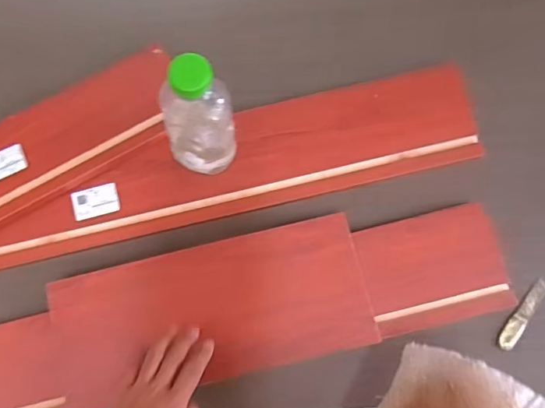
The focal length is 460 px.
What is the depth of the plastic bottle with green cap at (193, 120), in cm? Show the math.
Opposite edges: (183, 52), (215, 174)
True size ≈ 14.7 cm
Size in the image = sqrt((215 - 183)^2 + (174 - 52)^2) = 126 px
Distance = focal length * true size / size in the image = 460 * 14.7 / 126 = 53.7 cm
